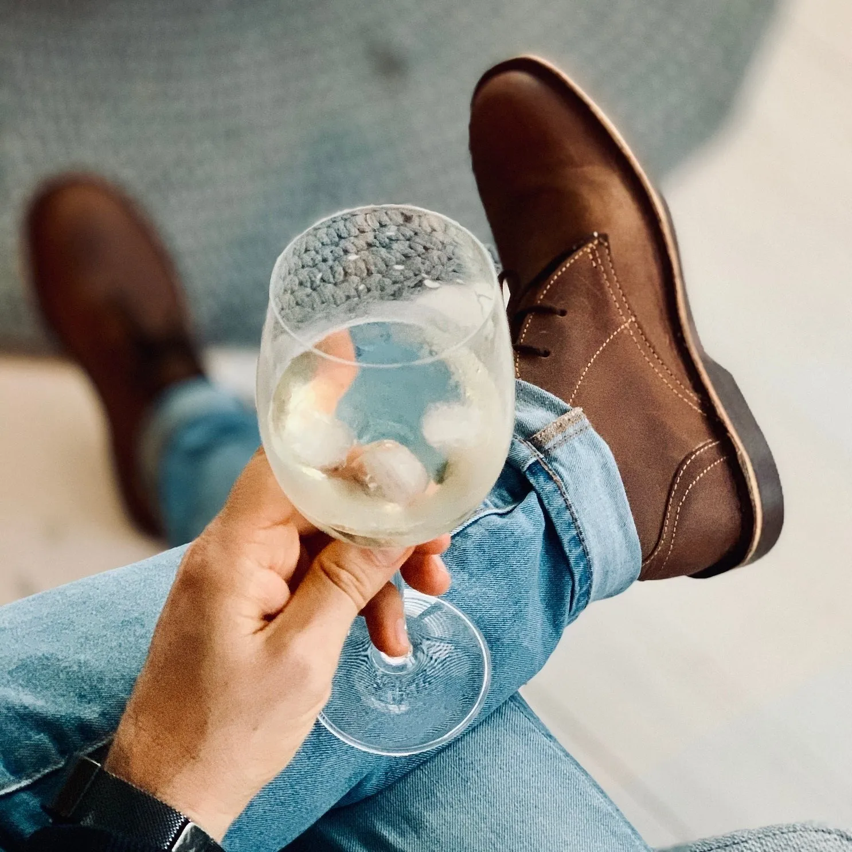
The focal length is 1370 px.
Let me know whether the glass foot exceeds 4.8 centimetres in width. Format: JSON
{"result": true}
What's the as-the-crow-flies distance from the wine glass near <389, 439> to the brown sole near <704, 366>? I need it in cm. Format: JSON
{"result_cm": 28.5}
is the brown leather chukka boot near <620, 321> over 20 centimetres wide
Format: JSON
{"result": false}
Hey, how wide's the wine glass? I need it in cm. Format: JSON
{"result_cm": 8.3}
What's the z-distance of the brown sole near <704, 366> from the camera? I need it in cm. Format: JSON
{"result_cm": 70.4}
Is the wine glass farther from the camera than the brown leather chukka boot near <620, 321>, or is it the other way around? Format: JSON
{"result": "brown leather chukka boot"}
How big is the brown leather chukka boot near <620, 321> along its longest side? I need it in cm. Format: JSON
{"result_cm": 28.2}
